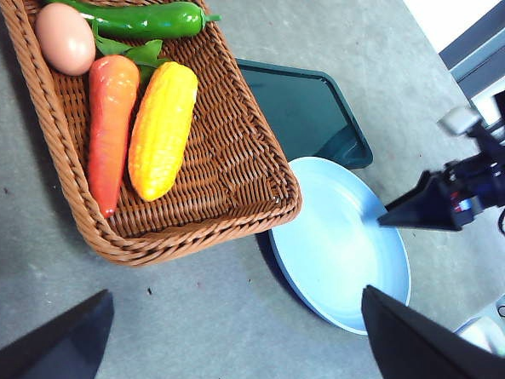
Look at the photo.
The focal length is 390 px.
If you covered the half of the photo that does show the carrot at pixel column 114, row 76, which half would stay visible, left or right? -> right
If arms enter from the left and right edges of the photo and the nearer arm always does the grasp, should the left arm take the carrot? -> yes
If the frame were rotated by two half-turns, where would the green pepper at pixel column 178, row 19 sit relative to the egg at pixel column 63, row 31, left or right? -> right
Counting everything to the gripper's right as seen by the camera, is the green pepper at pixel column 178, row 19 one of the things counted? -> no
